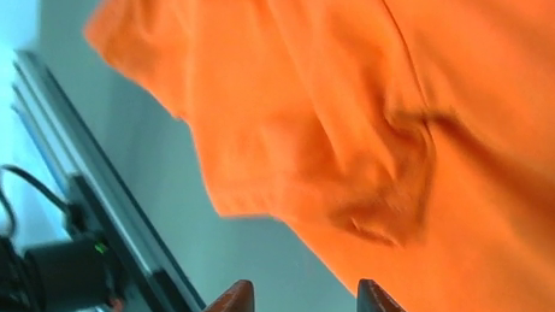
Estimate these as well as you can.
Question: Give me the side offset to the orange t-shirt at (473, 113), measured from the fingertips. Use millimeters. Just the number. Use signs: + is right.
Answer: +53

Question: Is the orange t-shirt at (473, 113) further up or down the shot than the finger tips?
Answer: up

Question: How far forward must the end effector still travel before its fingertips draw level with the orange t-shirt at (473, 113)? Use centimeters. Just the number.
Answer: 4.1

